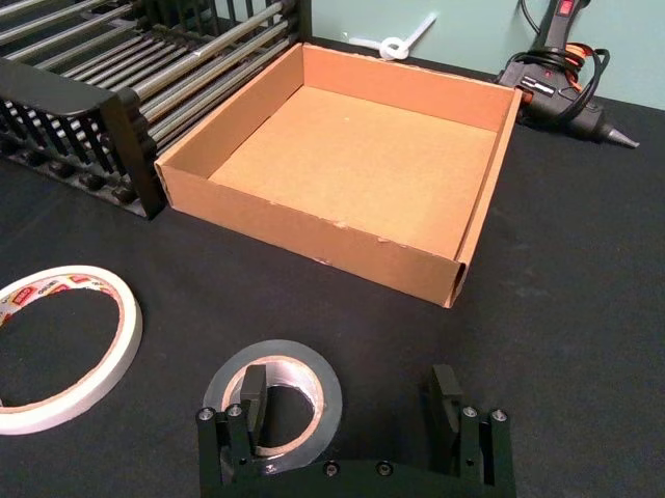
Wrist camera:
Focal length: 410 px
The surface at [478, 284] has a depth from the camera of 9.7 in.
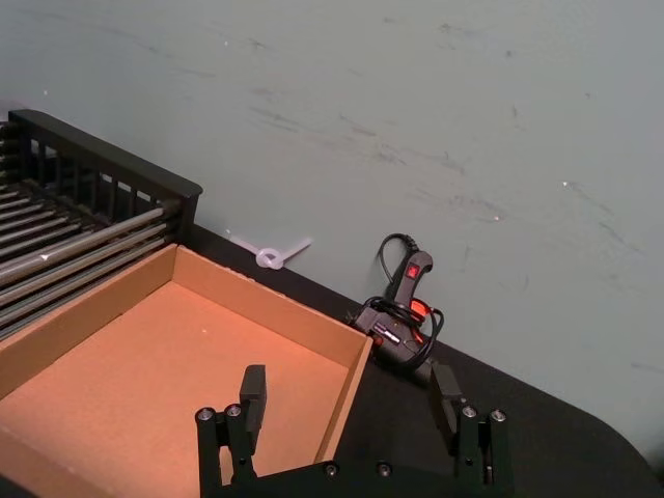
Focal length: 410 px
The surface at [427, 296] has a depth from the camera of 17.4 in.
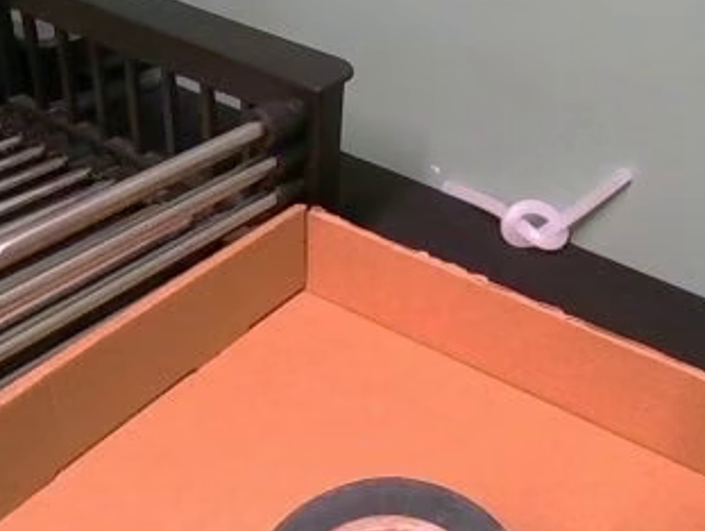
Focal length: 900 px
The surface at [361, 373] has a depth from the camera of 13.4 in.
